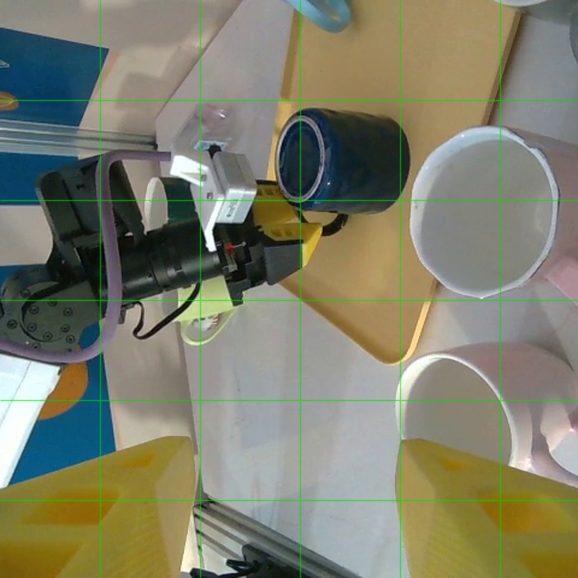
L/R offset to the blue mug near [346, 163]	Right 40 millimeters
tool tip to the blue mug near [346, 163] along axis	304 millimeters
